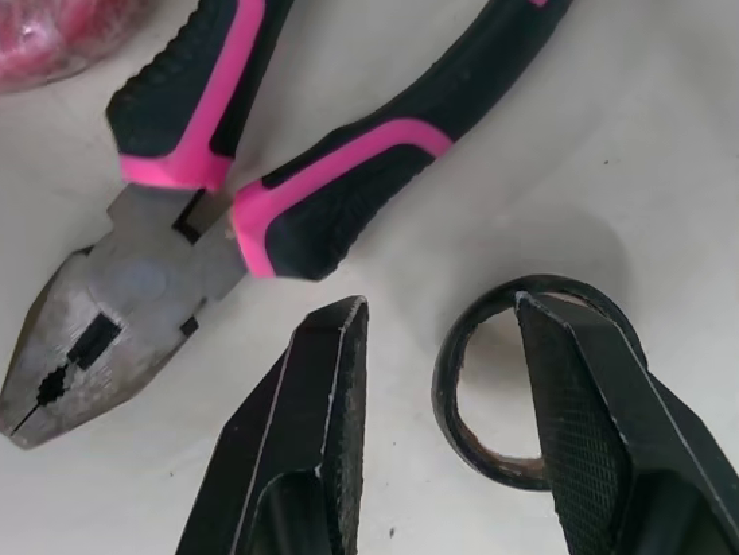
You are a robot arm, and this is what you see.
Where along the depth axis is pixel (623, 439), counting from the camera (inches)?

2.3

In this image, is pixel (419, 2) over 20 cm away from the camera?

no

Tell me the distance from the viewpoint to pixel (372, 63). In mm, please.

102

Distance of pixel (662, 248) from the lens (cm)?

11.1

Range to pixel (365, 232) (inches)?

4.3

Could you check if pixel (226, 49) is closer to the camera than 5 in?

yes

